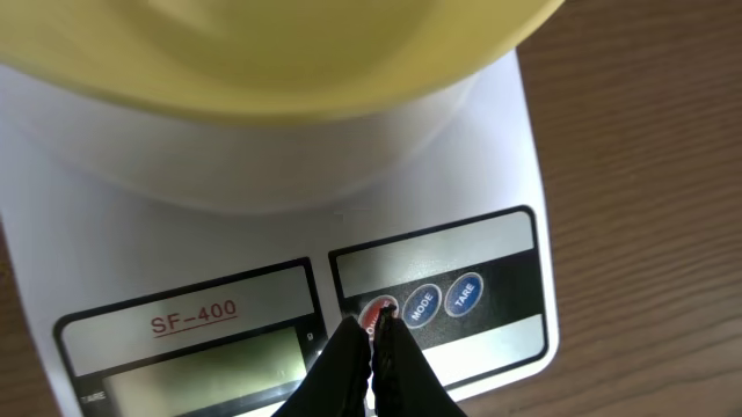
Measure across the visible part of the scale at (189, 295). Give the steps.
Real size ≈ 15.1 cm
Edge pixels: (9, 246), (546, 229)
Apparent size = √((546 - 9)² + (246 - 229)²) = 537 px
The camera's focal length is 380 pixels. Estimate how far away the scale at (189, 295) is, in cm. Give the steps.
Depth = focal length × real size / apparent size = 380 × 15.1 / 537 = 10.7 cm
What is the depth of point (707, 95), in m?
0.163
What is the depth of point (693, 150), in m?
0.161
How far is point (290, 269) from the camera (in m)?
0.107
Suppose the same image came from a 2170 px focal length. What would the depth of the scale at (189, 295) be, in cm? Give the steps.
Depth = focal length × real size / apparent size = 2170 × 15.1 / 537 = 61.0 cm
